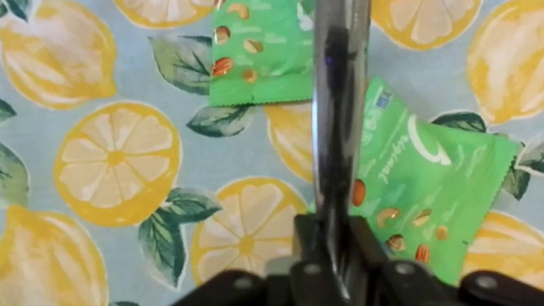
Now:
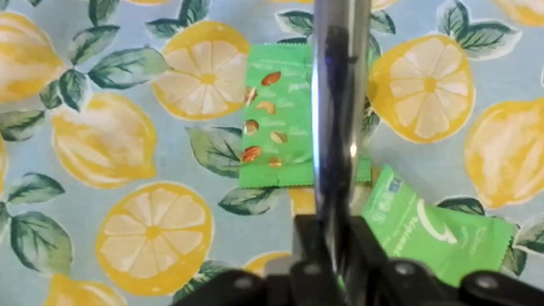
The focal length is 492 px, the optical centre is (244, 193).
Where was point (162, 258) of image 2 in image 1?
[126, 186]
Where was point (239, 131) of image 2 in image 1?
[209, 40]
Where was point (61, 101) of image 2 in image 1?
[6, 9]
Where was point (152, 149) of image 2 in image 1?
[111, 64]
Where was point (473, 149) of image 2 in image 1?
[477, 56]
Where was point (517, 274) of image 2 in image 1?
[517, 198]
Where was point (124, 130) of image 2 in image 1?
[79, 42]
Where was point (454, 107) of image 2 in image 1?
[459, 6]
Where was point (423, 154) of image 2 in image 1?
[419, 62]
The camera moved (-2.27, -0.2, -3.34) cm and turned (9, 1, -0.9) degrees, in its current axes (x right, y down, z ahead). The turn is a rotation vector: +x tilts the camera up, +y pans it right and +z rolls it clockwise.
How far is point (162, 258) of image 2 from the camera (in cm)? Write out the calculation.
Match in image 1: (126, 186)
Lens distortion: small
With the camera's turn undone = (126, 186) rotated by (-9, -1, 0.9) degrees = (115, 262)
Disparity in x = 115 − 162 = -47 px
Pixels from centre = 115 − 244 = -129 px
Depth = (focal length × move right − pixels from centre × move ahead) / disparity = (492 × (-2.27) − (-129) × (-3.34)) / (-47) = (-1116.84 − 430.86) / (-47) = -1547.7 / (-47) = 32.9 cm
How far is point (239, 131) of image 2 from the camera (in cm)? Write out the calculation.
Match in image 1: (209, 40)
Lens distortion: small
With the camera's turn undone = (209, 40) rotated by (-9, -1, 0.9) degrees = (203, 121)
Disparity in x = 203 − 239 = -36 px
Pixels from centre = 203 − 244 = -41 px
Depth = (focal length × move right − pixels from centre × move ahead) / disparity = (492 × (-2.27) − (-41) × (-3.34)) / (-36) = (-1116.84 − 136.94) / (-36) = -1253.78 / (-36) = 34.8 cm
